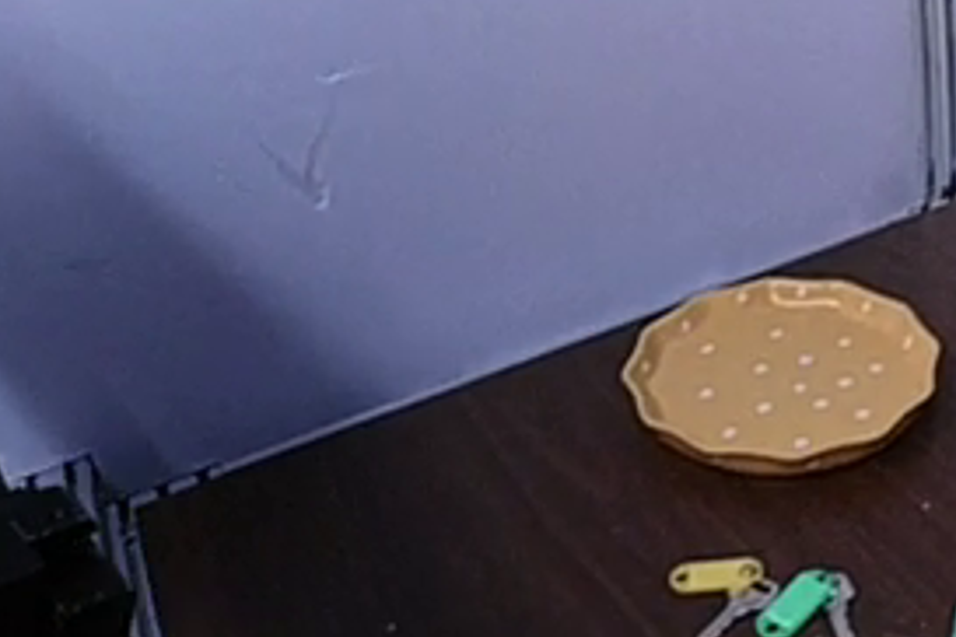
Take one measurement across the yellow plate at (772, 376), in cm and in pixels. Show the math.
True size ≈ 19.1 cm
Opposite edges: (625, 378), (933, 378)
Size in pixels = 933 − 625 = 308 px
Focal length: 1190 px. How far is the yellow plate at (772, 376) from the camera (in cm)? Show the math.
Depth = focal length × true size ÷ size in pixels = 1190 × 19.1 ÷ 308 = 73.8 cm
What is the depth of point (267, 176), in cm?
77.4
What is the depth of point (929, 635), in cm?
53.4
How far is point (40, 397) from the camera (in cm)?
78.9
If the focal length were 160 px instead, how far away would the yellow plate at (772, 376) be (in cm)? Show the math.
Depth = focal length × true size ÷ size in pixels = 160 × 19.1 ÷ 308 = 9.9 cm
